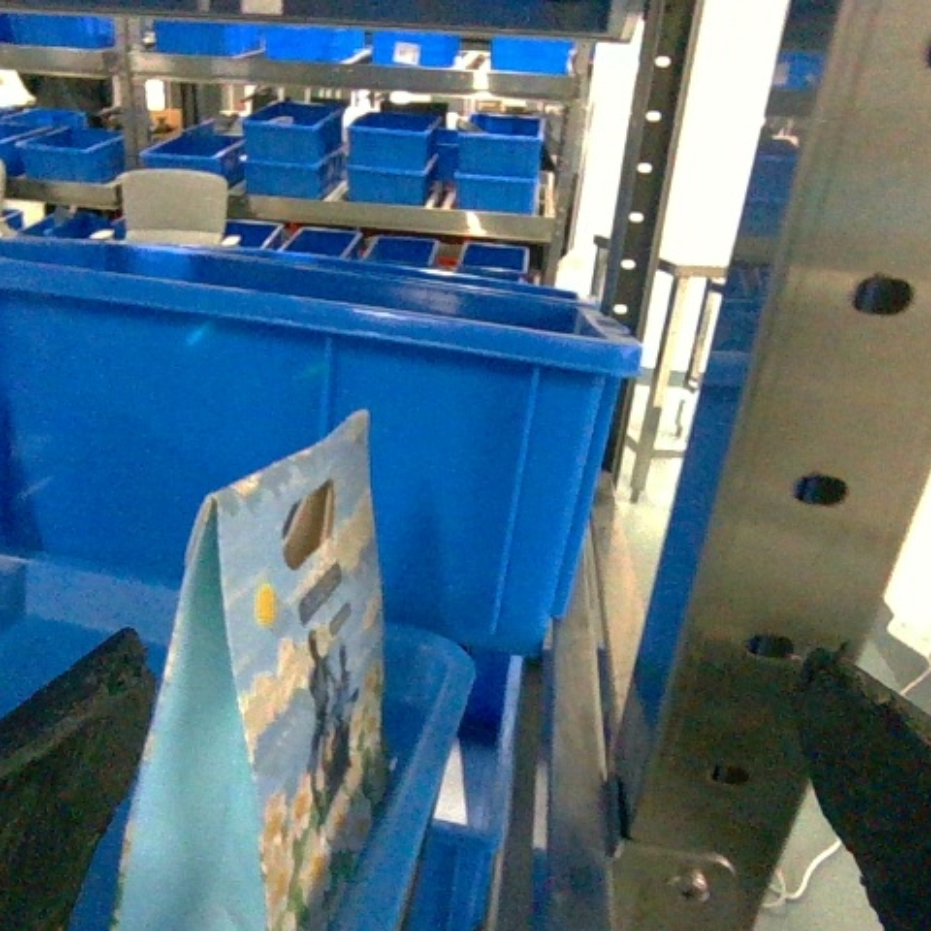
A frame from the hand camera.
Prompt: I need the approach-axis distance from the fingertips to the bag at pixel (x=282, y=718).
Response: Still 2.8 inches.

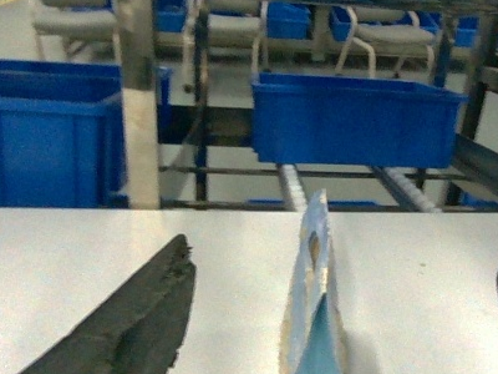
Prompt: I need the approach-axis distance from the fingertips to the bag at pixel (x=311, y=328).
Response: Still 5.9 inches.

